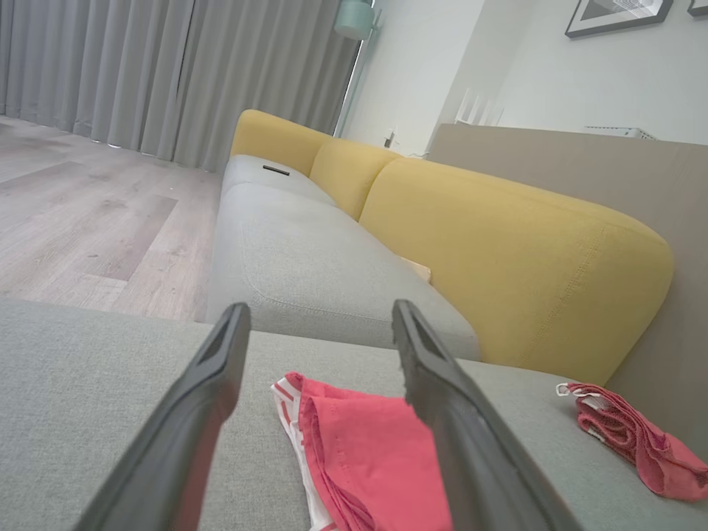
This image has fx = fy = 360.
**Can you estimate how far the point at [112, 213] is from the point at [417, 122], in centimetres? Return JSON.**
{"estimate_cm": 168.9}

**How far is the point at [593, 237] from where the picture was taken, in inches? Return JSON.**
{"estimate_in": 29.5}

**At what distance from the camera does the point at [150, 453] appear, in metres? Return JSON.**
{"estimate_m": 0.056}

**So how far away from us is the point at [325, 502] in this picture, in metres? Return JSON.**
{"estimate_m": 0.217}

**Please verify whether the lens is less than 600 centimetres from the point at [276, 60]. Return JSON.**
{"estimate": true}

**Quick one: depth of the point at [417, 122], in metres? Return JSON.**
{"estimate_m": 2.144}

